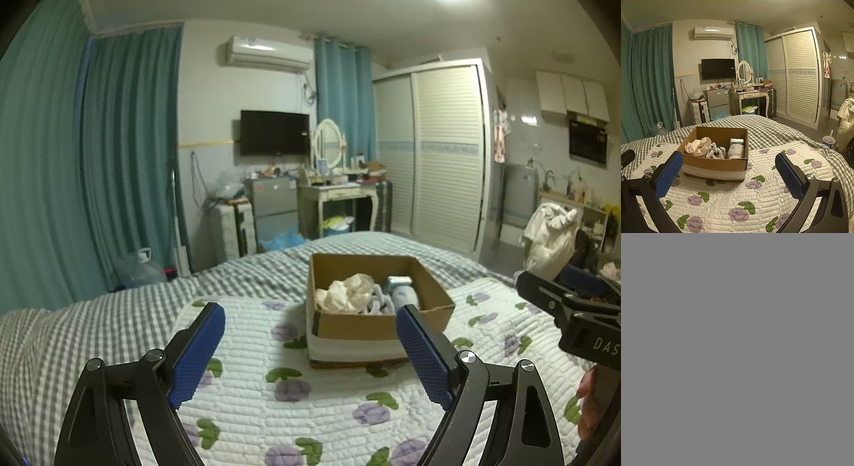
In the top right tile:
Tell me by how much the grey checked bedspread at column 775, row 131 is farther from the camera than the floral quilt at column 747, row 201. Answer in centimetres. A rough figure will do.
It's 33 cm deeper.
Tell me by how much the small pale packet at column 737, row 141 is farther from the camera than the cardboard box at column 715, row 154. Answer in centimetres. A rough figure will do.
It's 6 cm deeper.
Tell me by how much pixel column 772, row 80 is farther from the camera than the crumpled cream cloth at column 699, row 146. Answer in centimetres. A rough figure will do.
It's 229 cm deeper.
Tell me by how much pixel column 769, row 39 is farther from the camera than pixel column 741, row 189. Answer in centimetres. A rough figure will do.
It's 197 cm deeper.
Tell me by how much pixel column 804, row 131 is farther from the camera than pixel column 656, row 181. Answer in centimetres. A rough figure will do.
It's 175 cm deeper.
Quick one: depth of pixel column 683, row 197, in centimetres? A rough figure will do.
23 cm or so.
